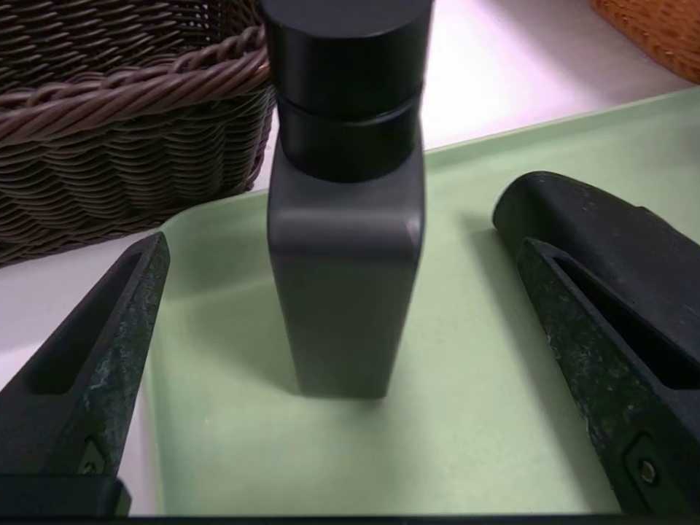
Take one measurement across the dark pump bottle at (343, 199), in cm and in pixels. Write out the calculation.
Physical size ≈ 3.3 cm
Endpoints: (269, 199), (424, 199)
Size in the image = 424 - 269 = 155 px
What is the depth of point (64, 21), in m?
0.275
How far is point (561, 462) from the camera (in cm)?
16.1
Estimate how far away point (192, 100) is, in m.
0.145
